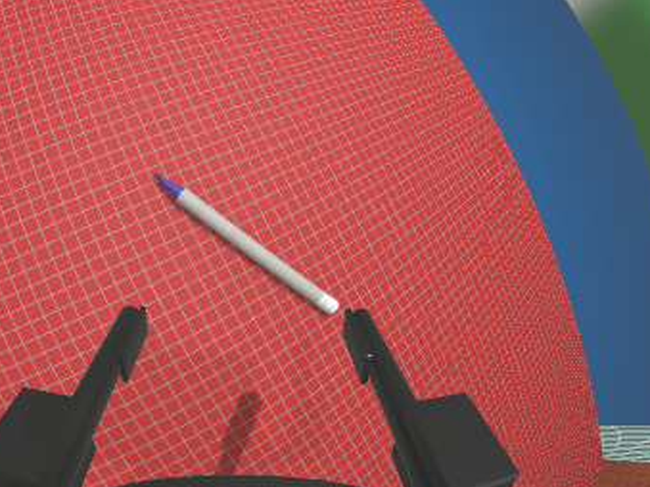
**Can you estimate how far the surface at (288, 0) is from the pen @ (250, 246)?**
22.2 cm

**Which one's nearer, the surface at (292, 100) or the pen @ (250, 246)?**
the pen @ (250, 246)

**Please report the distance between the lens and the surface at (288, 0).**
30.7 cm

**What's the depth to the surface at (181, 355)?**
22.3 cm

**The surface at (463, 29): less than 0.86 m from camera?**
no

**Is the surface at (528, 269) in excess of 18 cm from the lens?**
yes

